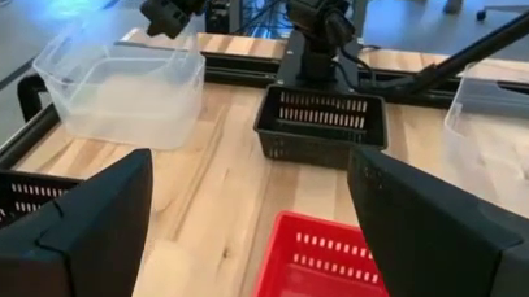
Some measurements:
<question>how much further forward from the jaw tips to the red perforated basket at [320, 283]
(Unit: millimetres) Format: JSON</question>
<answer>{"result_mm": 206}</answer>
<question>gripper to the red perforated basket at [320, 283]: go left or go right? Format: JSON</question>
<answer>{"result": "right"}</answer>
